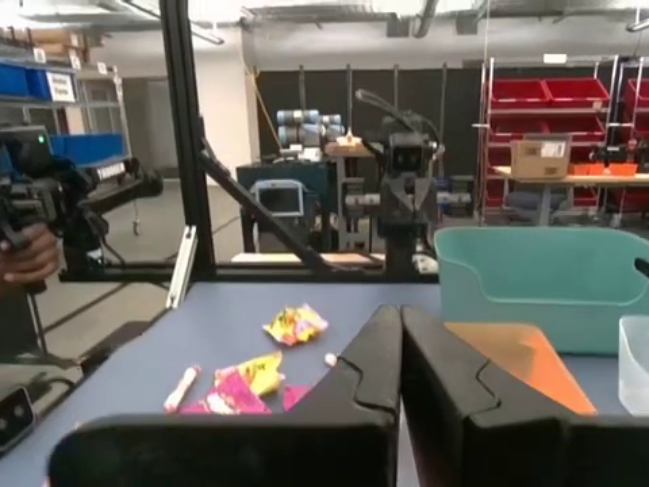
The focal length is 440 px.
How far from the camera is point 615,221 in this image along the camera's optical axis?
412.9 centimetres

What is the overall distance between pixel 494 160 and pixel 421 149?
393.9cm

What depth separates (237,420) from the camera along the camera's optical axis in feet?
0.117

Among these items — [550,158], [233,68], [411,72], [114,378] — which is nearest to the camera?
[114,378]

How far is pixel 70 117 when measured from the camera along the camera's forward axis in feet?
13.144

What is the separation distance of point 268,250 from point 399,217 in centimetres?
245.0

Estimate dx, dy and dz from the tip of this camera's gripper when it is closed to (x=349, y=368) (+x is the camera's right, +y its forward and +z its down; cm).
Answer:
(-1.6, -3.7, 0.1)

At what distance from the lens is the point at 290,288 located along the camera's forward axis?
0.759 metres

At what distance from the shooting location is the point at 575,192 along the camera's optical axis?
3.784m

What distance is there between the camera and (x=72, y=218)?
0.813m

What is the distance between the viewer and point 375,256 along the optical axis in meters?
0.919

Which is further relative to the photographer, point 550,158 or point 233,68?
point 233,68

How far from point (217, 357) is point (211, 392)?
0.093 m

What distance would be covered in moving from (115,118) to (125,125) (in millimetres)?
103

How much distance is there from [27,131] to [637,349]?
90.3 centimetres

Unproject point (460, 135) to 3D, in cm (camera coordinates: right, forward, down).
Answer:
(140.0, 440.1, -110.2)

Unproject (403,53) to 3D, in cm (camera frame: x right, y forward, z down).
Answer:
(84.7, 459.5, -201.4)

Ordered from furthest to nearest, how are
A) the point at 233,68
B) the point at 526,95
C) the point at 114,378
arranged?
1. the point at 233,68
2. the point at 526,95
3. the point at 114,378

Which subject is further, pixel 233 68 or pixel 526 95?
pixel 233 68

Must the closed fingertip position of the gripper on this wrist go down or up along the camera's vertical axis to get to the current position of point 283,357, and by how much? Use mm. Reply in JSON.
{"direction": "down", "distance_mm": 121}

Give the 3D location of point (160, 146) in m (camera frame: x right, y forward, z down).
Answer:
(-1.721, 4.793, -1.022)

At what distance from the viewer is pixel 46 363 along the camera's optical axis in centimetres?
215.6

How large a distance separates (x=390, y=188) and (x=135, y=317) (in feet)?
7.930

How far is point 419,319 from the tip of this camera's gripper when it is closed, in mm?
14

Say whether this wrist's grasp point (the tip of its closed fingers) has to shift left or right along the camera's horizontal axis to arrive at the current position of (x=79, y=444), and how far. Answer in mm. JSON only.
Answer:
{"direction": "left", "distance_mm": 39}

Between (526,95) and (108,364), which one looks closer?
(108,364)

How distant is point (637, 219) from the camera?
161.88 inches
